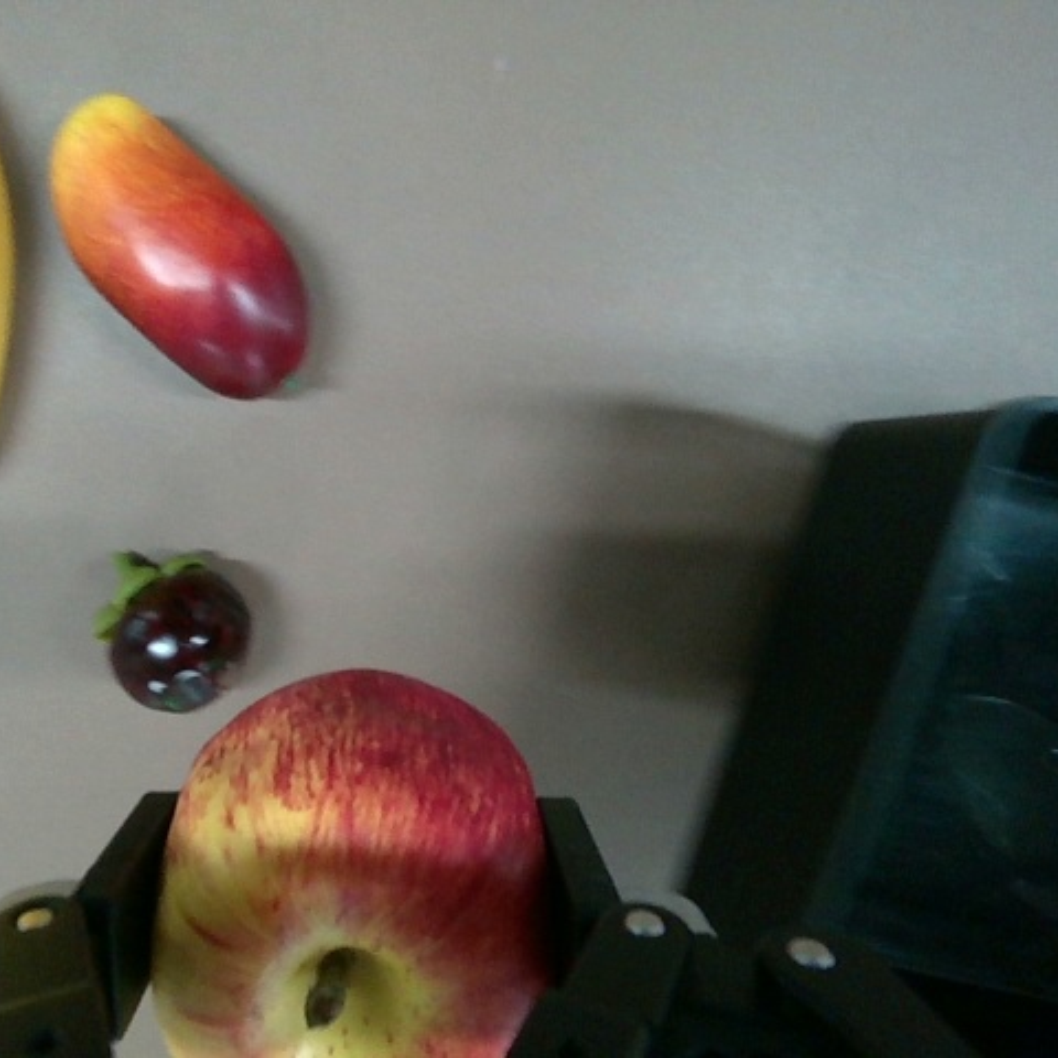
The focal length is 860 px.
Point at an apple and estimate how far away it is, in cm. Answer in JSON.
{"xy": [353, 887], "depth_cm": 12.0}
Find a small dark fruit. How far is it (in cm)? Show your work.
Pixel: (177, 622)
Opposite edges: (97, 630), (249, 636)
Size in the image = sqrt((249 - 97)^2 + (636 - 630)^2) = 152 px
True size: about 6.5 cm
Depth = focal length * true size / size in the image = 860 * 6.5 / 152 = 36.8 cm
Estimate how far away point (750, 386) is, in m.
0.38
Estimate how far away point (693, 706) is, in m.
0.41
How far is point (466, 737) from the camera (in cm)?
14.2
